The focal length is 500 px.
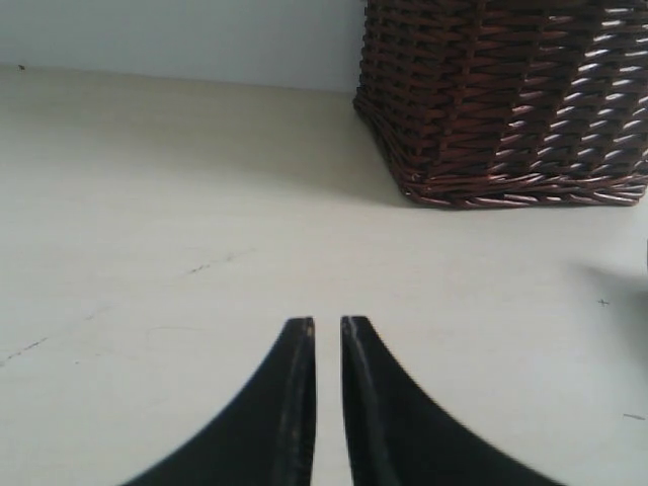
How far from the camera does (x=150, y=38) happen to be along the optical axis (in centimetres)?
61.4

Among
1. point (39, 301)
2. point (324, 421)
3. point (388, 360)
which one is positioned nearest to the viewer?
point (388, 360)

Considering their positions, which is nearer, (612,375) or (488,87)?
(612,375)

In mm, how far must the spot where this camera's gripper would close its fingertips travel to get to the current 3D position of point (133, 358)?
227

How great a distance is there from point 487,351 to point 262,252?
182mm

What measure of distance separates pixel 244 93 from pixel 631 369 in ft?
1.65

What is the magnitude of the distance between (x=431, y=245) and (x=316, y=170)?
0.15m

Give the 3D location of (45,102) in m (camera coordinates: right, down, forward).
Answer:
(-0.304, -0.129, 0.552)

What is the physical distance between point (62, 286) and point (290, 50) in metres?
0.42

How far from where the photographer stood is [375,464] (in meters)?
0.08

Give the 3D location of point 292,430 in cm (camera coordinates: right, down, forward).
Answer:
(-0.5, 3.3, 8.0)

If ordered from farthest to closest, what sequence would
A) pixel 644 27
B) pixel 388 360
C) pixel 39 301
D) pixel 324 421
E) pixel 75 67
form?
pixel 75 67, pixel 644 27, pixel 39 301, pixel 324 421, pixel 388 360

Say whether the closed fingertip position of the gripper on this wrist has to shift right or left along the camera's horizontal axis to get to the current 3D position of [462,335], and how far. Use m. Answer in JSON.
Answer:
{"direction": "right", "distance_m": 0.097}

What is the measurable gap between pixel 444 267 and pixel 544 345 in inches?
3.66

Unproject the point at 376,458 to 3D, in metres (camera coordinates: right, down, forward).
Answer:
(0.008, 0.036, 0.077)

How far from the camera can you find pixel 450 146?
438 mm

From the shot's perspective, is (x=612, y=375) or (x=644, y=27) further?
(x=644, y=27)

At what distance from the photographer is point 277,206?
1.483ft

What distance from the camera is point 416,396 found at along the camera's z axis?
8.1 cm

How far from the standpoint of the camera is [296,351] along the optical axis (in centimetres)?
9.7

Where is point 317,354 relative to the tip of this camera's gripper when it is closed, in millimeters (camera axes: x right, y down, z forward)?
(-5, 56, 206)

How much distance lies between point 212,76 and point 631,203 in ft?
1.68

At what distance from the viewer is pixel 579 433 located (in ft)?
0.99

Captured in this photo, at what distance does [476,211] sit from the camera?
487 mm

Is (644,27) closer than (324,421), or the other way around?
(324,421)

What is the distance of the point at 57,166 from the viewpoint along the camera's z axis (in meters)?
0.46

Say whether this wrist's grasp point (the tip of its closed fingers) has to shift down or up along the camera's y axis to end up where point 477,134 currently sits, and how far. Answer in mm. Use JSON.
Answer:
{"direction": "up", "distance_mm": 106}
